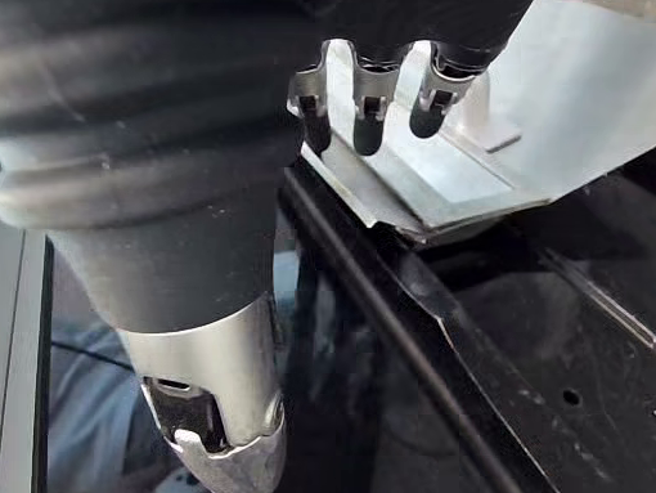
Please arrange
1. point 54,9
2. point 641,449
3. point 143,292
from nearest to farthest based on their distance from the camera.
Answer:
point 54,9 → point 143,292 → point 641,449

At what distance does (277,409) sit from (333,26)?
0.077m

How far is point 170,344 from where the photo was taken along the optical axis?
0.228 feet

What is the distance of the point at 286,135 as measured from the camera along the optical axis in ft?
0.197

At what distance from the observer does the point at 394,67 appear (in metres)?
0.119

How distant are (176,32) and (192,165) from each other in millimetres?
16

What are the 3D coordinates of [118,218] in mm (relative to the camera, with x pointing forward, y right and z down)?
(55, -29, -4)

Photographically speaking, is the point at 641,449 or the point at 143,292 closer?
the point at 143,292

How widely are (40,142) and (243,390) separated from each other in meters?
0.054

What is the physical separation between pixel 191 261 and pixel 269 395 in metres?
0.037

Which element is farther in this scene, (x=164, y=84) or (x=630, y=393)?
(x=630, y=393)

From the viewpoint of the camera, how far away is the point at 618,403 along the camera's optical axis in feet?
0.428

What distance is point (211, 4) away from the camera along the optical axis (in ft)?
0.147

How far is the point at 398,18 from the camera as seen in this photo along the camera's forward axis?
6.9 centimetres

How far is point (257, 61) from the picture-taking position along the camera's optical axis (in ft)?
0.166

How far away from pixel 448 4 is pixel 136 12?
2.01 inches

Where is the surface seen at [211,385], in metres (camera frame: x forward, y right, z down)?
(0.074, -0.022, 0.026)

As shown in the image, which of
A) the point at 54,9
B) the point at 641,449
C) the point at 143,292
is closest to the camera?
the point at 54,9

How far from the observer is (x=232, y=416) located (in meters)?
0.079

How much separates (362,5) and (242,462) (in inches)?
3.59

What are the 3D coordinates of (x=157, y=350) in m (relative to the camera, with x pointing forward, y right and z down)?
(0.071, -0.031, 0.019)

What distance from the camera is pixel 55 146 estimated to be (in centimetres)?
5.1

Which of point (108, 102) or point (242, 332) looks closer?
point (108, 102)
